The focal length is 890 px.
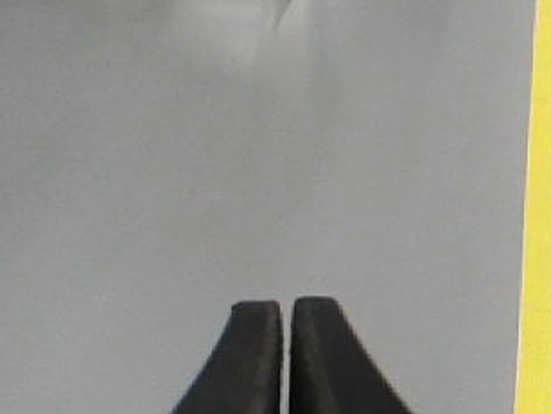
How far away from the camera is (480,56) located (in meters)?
2.22

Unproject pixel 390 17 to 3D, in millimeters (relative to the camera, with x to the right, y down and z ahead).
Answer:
(312, -517, 2380)

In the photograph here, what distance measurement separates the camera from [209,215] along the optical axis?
67.08 inches

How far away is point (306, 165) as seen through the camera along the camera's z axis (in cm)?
183.8

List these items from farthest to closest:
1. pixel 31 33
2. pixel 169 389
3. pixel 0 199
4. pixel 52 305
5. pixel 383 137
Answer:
pixel 31 33 > pixel 383 137 > pixel 0 199 > pixel 52 305 > pixel 169 389

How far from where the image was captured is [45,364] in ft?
4.63

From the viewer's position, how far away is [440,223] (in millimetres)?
1700

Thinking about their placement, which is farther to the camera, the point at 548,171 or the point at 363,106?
the point at 363,106

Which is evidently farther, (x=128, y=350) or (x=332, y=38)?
(x=332, y=38)

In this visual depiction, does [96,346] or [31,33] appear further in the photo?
[31,33]

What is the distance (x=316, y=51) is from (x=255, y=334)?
216.7cm

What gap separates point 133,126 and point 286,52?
486 millimetres

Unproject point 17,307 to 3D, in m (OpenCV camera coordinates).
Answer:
(-0.431, 0.167, 1.509)

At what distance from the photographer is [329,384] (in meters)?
0.09

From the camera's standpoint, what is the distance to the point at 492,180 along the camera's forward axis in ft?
5.94

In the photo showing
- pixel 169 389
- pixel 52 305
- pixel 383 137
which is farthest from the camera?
pixel 383 137

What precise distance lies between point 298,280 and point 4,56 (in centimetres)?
107.0

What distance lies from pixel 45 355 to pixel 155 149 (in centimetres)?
58.3

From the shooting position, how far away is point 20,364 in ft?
4.63

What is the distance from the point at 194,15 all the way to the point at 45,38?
39.6 centimetres

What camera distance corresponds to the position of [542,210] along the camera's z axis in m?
1.74

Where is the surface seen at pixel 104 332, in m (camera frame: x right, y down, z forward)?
(-0.277, 0.203, 1.467)

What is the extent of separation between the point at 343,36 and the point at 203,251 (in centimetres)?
90.8
